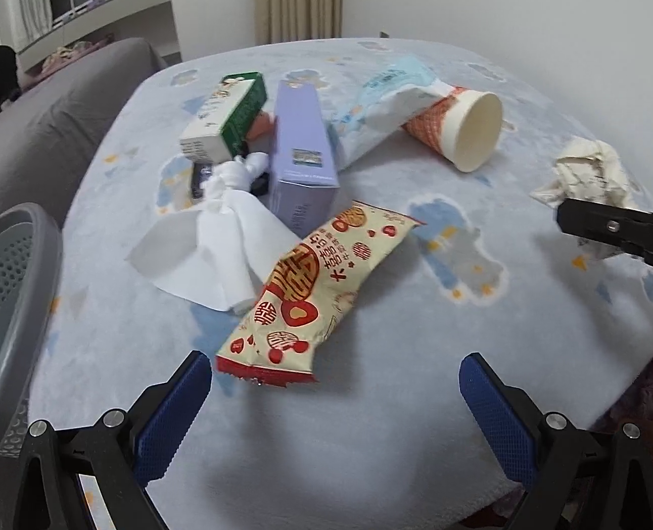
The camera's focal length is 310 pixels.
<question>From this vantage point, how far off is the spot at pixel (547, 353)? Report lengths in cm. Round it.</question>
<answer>Approx. 14 cm.</answer>
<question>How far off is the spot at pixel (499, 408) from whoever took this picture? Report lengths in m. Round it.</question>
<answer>Approx. 0.07 m.</answer>
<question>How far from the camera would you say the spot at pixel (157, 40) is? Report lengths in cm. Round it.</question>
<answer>Approx. 173 cm.</answer>
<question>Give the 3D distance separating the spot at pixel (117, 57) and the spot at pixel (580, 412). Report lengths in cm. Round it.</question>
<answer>Approx. 123 cm.</answer>
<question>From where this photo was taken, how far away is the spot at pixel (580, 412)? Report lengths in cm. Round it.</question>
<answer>Approx. 12 cm.</answer>
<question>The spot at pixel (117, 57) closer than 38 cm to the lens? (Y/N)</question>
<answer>N.</answer>
